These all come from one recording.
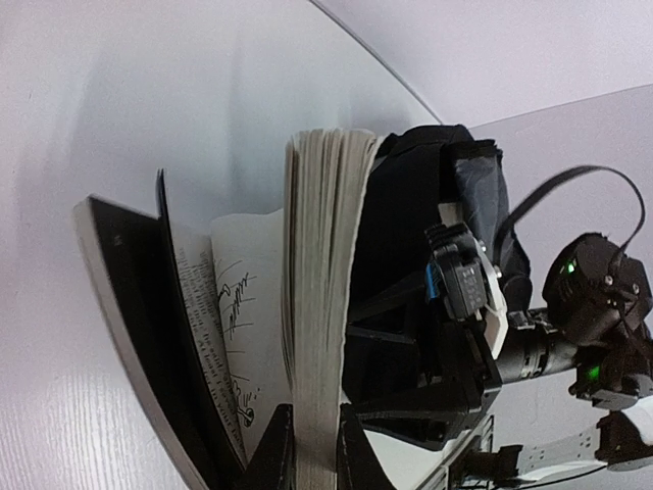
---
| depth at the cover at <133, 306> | 7 in. |
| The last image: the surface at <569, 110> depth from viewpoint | 27 in. |
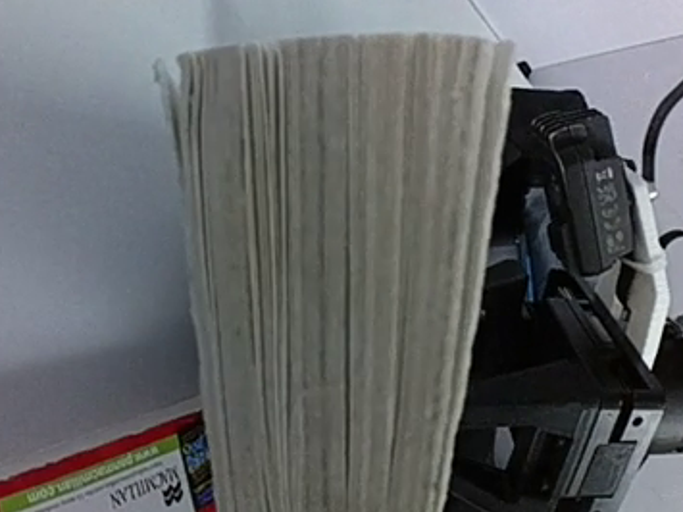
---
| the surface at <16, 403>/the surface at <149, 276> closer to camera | The surface at <16, 403>. |
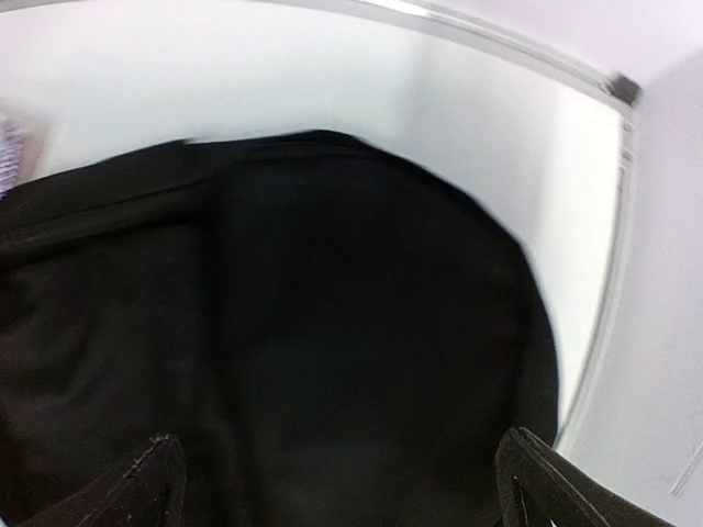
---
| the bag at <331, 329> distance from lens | 9 in. |
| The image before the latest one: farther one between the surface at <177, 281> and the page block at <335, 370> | The surface at <177, 281>. |
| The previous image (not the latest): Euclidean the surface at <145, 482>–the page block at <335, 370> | 6 in. |
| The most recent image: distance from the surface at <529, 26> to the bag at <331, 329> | 11 in. |
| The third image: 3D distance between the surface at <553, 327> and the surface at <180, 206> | 10 in. |
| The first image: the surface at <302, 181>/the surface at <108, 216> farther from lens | The surface at <108, 216>. |
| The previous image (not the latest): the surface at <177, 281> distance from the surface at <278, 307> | 7 in. |
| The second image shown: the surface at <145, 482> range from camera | 7 in. |
